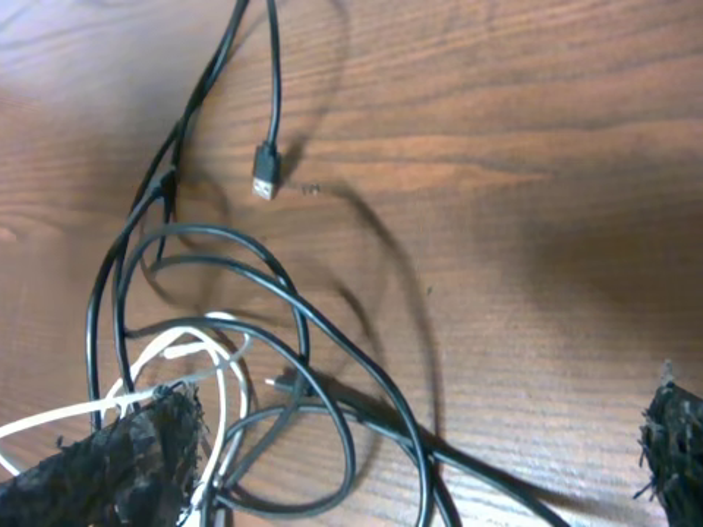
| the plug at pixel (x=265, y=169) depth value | 0.275 m |
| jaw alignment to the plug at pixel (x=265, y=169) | 0.085 m to the left / 0.006 m up |
